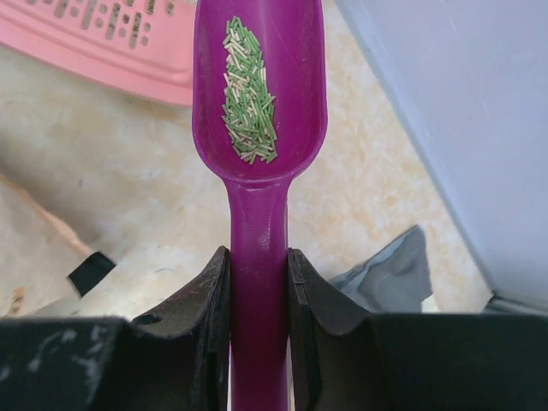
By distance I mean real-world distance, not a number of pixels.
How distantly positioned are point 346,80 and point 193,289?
0.367 metres

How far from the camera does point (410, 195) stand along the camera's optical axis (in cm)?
45.6

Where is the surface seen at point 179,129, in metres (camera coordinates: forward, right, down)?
(0.310, -0.087, -0.073)

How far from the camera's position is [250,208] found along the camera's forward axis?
131 millimetres

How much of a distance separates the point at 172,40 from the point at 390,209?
1.085ft

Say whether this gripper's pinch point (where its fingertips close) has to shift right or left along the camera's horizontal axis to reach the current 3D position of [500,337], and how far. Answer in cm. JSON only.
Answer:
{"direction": "right", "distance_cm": 2.6}

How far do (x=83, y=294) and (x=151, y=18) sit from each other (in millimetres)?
185

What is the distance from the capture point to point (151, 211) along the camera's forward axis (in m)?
0.301

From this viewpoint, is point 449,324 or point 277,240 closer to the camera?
point 449,324

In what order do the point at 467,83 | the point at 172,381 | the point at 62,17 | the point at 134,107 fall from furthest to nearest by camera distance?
the point at 467,83 → the point at 134,107 → the point at 62,17 → the point at 172,381

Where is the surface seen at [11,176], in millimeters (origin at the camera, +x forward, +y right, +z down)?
(252, -200, -24)

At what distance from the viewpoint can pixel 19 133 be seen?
0.832ft

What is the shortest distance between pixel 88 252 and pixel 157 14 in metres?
0.166

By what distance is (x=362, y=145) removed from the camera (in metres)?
0.413

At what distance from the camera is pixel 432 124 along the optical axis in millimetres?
436

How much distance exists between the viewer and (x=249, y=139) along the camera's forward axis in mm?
145

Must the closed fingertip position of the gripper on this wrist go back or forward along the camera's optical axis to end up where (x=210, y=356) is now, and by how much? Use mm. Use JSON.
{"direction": "back", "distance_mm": 77}

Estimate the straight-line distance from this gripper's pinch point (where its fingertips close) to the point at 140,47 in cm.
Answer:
15.6

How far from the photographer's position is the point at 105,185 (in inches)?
11.14

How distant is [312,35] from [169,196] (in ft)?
0.683

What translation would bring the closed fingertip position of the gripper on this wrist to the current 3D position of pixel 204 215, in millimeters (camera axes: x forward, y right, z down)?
(174, -63, -14)

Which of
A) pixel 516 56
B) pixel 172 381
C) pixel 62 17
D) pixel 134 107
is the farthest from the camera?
pixel 516 56

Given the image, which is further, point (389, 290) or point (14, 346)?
point (389, 290)

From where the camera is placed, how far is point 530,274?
0.500 meters

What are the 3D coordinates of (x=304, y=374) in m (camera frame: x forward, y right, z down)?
(0.083, 0.008, 0.041)

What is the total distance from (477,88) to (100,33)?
1.200 feet

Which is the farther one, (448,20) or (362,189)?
(362,189)
